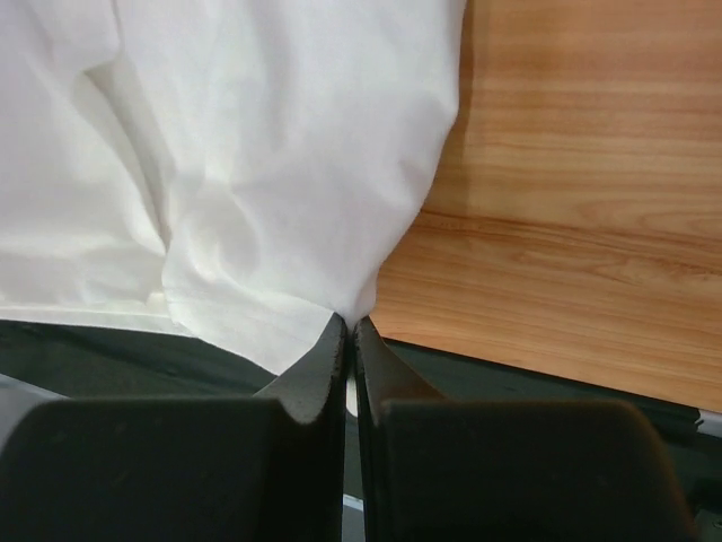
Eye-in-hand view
How much farther from the viewer is pixel column 179, row 285 than pixel column 651, row 236?
Roughly 4.1 centimeters.
How much farther from the viewer is pixel column 499, row 226 than pixel column 513, row 59?
Roughly 2.5 centimeters.
the depth at pixel column 656, row 174?
Roughly 14.6 centimeters.
Is the separation between pixel column 714, row 288 and the camera under 7 centimeters? (Y/N)
N.
what is distance of pixel column 339, row 120 to the camera
Roughly 16.1 centimeters.
Give an estimate of the distance between pixel column 179, row 285 and pixel column 714, row 288.
Roughly 21.1 centimeters.
